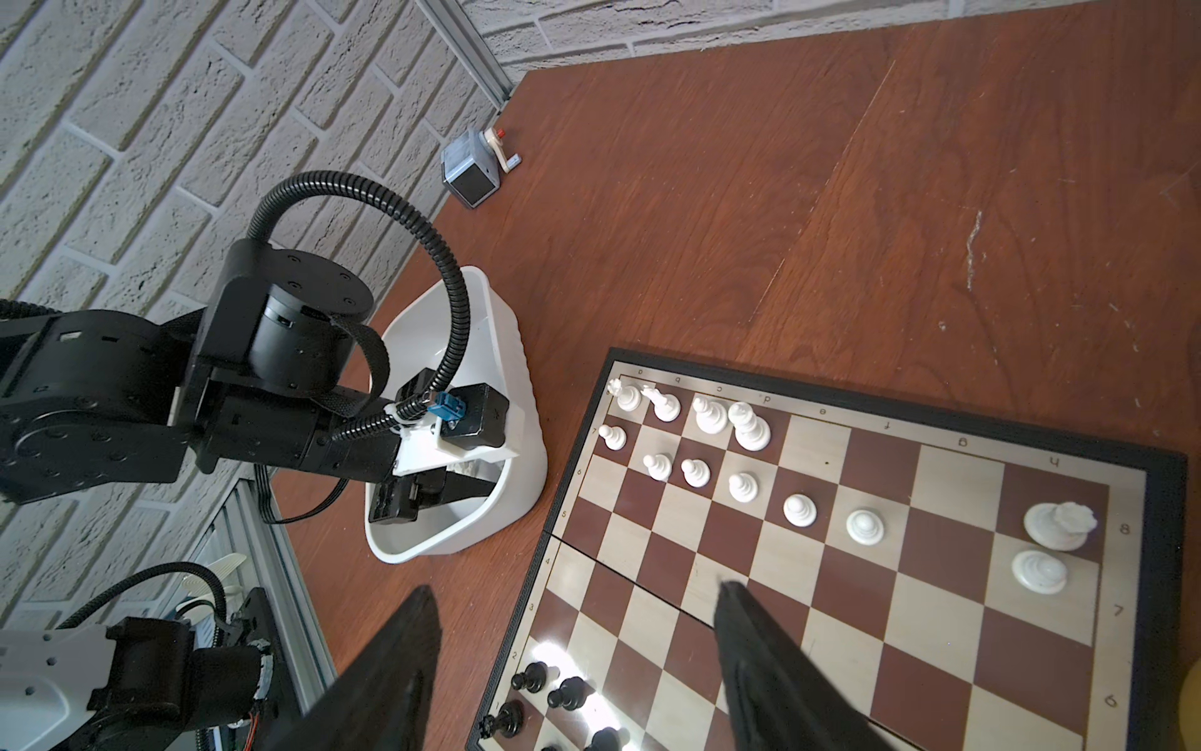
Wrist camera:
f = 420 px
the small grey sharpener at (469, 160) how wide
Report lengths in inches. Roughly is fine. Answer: 3 inches
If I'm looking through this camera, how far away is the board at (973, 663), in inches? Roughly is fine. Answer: 7 inches
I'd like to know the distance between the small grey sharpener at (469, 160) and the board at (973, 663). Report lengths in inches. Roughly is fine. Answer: 24 inches
